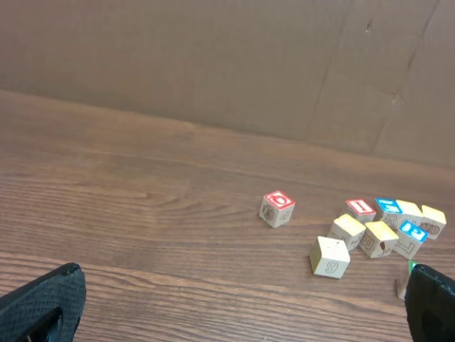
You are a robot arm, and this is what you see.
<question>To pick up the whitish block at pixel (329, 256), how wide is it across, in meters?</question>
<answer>That'd be about 0.042 m.</answer>
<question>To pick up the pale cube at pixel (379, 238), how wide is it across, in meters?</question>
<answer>That'd be about 0.041 m.</answer>
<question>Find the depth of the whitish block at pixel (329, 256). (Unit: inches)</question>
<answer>12.4 in.</answer>
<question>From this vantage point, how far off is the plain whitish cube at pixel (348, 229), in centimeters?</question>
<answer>I'd say 35.8 cm.</answer>
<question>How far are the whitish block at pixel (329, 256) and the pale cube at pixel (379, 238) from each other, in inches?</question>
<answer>3.2 in</answer>
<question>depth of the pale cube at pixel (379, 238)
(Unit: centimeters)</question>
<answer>Depth: 35.4 cm.</answer>
